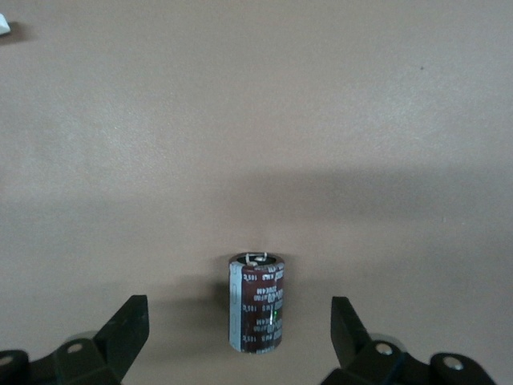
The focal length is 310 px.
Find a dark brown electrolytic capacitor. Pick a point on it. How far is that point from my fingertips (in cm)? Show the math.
Where the fingertips would meet: at (239, 313), depth ≈ 16.4 cm
Dark brown electrolytic capacitor: at (257, 303), depth ≈ 15.7 cm
Forward = object depth - fingertip depth = 15.7 - 16.4 = -0.7 cm
Right of the fingertips ≈ 1.0 cm
Down from the fingertips ≈ -0.8 cm
Total distance = sqrt(forward^2 + right^2 + down^2) = sqrt((-0.7)^2 + 1.0^2 + (-0.8)^2) = 1.5 cm
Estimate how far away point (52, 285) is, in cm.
18.1
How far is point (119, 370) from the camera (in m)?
0.121
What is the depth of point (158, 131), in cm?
17.5
